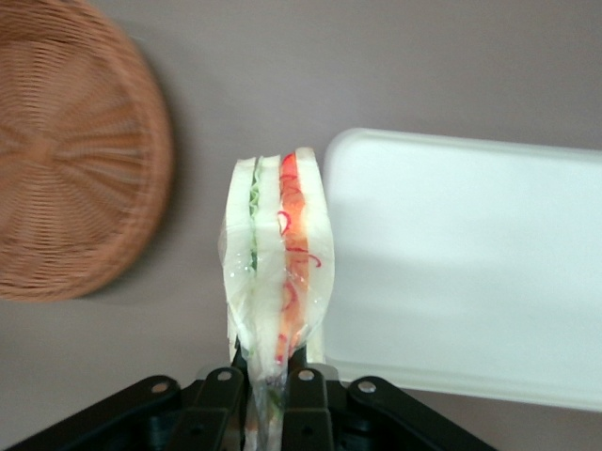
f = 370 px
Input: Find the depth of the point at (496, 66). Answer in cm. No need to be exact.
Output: 35 centimeters.
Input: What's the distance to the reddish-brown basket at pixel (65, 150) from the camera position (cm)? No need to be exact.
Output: 37 centimeters.
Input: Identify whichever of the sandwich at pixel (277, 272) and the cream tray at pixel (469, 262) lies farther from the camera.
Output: The cream tray.
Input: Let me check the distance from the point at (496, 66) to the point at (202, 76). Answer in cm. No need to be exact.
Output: 29 centimeters.
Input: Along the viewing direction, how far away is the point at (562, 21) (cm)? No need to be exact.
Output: 34 centimeters.
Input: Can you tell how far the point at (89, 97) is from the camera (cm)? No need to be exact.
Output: 36 centimeters.
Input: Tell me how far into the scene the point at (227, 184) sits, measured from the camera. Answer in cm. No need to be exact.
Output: 38 centimeters.
